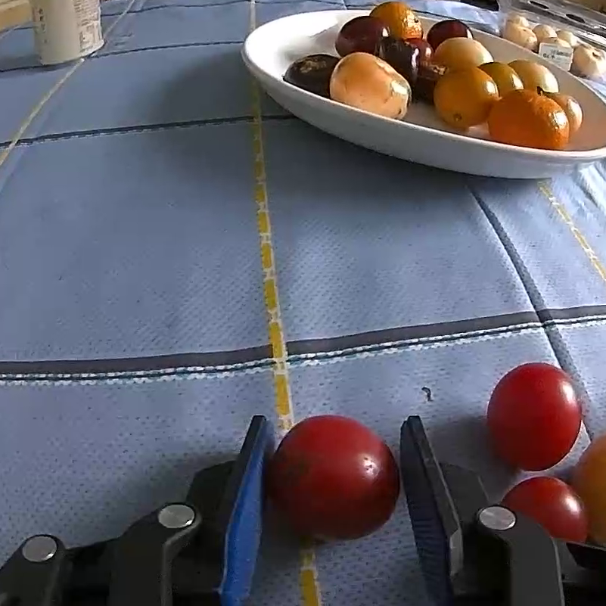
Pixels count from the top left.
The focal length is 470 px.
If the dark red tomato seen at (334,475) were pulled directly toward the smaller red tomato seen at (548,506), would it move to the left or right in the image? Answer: right
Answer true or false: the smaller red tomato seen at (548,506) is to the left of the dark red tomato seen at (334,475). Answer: false
